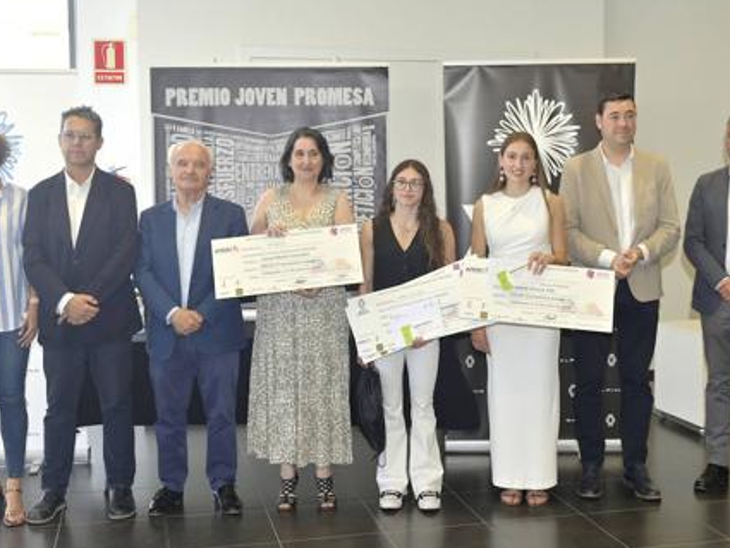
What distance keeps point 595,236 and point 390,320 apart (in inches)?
39.1

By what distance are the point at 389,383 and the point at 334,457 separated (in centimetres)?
38

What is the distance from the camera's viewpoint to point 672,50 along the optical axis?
6679 mm

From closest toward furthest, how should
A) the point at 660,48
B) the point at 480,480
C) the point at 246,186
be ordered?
the point at 480,480
the point at 246,186
the point at 660,48

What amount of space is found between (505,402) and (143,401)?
82.6 inches

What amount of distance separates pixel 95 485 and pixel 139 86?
250cm

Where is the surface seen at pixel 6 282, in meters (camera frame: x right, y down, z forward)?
(-1.46, 0.03, 3.80)

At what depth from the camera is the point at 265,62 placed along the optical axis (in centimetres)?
569

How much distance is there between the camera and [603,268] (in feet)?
12.9

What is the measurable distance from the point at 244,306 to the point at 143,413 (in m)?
0.86

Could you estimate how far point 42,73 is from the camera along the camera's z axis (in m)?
4.89

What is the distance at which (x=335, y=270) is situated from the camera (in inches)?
147

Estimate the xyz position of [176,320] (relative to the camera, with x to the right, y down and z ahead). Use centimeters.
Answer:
(-76, 19, 376)

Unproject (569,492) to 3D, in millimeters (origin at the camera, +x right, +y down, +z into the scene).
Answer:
(931, 993, 4236)

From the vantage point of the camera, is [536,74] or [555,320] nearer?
[555,320]

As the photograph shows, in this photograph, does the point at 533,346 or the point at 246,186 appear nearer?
the point at 533,346

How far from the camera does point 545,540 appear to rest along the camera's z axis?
3.60 metres

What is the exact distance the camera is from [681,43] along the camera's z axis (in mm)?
6686

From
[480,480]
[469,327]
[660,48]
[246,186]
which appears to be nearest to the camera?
[469,327]

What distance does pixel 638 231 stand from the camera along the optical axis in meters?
3.99

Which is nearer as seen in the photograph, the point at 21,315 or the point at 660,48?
the point at 21,315

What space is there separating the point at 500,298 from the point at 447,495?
1020 mm

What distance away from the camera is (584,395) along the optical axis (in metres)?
4.09
